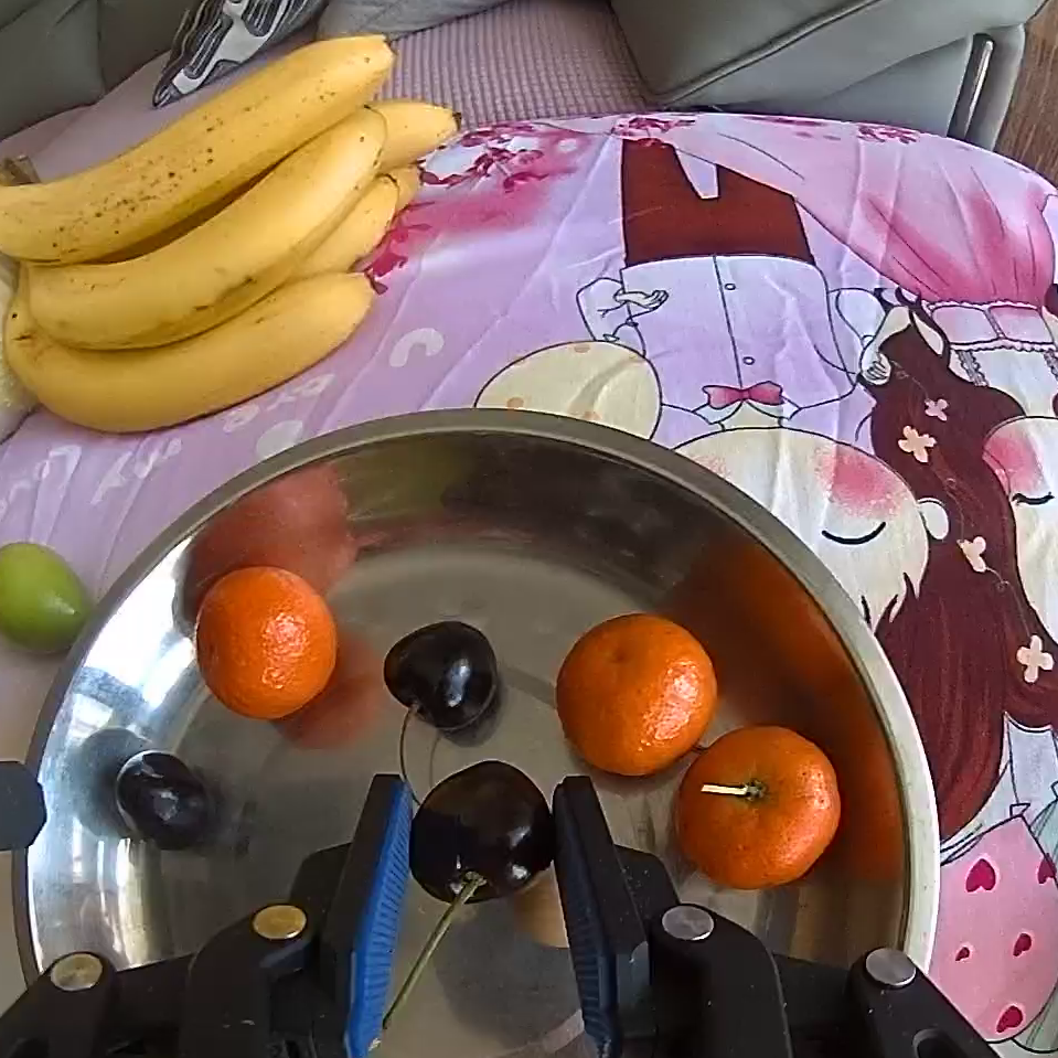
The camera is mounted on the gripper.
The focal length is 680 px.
**True or false: from the camera, it is false that the dark cherry @ <439, 672> is left of the green fruit @ <29, 591>?**
True

**Which way, left or right in the camera's view, would the green fruit @ <29, 591> move if kicked on the side turned away from the dark cherry @ <439, 672>?**
Right

